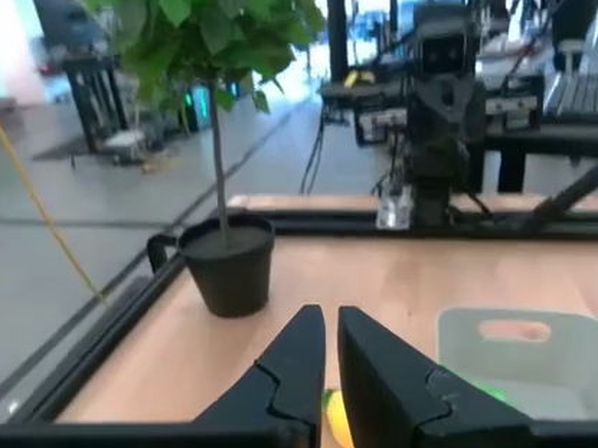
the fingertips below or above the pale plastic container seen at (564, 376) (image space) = Above.
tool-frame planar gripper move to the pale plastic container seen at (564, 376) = Right 240 mm and down 200 mm.
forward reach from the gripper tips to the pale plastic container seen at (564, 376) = 264 mm.
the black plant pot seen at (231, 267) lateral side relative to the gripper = Left.
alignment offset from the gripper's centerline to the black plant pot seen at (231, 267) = Left 78 mm and down 143 mm.
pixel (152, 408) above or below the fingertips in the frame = Below.
